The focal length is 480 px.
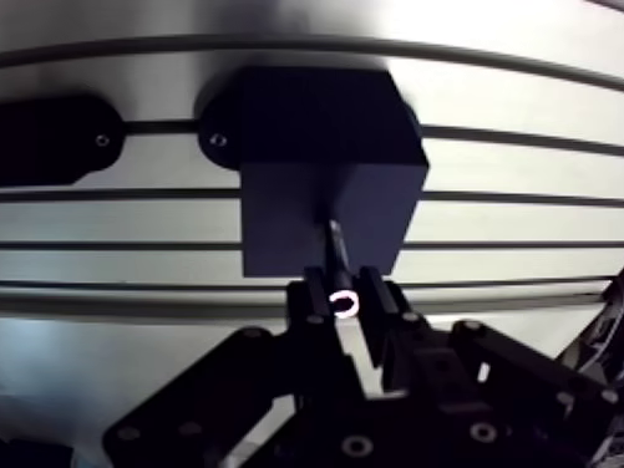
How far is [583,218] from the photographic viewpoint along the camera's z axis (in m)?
0.331

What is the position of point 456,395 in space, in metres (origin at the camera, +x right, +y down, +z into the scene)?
(0.033, 0.035, 0.098)

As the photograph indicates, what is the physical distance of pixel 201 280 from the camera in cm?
34.8

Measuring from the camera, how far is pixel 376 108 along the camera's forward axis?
0.670 ft

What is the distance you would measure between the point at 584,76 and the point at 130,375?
1.520 ft

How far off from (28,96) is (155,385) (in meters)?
0.342

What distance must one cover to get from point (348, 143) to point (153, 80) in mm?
106

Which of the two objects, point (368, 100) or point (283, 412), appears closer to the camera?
point (368, 100)

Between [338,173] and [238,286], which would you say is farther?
[238,286]

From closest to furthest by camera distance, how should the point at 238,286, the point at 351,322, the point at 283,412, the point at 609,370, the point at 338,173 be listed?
the point at 338,173, the point at 238,286, the point at 351,322, the point at 283,412, the point at 609,370

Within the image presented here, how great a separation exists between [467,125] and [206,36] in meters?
0.150

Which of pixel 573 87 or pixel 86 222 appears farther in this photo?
pixel 86 222

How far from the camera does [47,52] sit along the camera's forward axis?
203 mm

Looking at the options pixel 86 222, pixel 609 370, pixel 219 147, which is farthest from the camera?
pixel 609 370

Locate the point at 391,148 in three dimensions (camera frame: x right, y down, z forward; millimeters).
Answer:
(32, -34, 188)

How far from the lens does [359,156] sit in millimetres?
182

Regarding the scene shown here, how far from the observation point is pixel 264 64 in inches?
8.66

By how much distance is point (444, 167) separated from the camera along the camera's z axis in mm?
282

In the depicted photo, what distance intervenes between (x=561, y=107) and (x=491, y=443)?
23.5 centimetres

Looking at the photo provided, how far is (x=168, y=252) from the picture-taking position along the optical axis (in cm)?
32.1

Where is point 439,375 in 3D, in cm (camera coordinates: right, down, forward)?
(3.0, 3.3, 10.6)

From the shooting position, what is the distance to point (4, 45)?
187mm

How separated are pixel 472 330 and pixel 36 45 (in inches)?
8.83
